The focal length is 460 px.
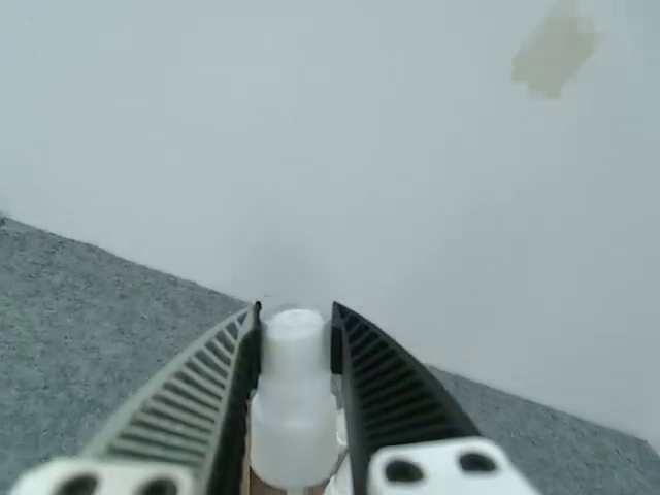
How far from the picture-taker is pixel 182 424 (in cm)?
8.6

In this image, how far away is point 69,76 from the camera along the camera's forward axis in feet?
1.430

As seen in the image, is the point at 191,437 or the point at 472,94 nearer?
the point at 191,437

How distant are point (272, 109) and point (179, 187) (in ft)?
0.456

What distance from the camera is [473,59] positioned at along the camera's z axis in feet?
1.370

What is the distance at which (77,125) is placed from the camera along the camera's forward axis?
1.528ft

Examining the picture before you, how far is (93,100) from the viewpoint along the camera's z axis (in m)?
0.449

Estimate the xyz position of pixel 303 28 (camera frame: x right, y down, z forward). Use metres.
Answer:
(-0.023, -0.196, 0.408)

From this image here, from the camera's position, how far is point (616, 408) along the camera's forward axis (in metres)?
0.664

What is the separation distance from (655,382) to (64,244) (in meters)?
0.763

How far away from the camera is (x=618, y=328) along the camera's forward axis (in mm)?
591

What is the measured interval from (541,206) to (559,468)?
0.291m

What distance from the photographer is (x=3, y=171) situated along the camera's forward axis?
49.6 centimetres

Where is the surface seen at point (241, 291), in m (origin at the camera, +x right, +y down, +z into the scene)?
(-0.113, 0.050, 0.597)

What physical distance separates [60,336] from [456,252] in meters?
0.411

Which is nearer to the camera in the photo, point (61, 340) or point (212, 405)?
point (212, 405)

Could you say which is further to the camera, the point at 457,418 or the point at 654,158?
the point at 654,158

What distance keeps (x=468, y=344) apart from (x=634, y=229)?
9.42 inches

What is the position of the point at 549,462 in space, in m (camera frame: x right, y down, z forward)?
(0.244, 0.234, 0.519)

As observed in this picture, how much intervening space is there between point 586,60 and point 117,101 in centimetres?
43.3

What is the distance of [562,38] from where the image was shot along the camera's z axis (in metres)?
0.401
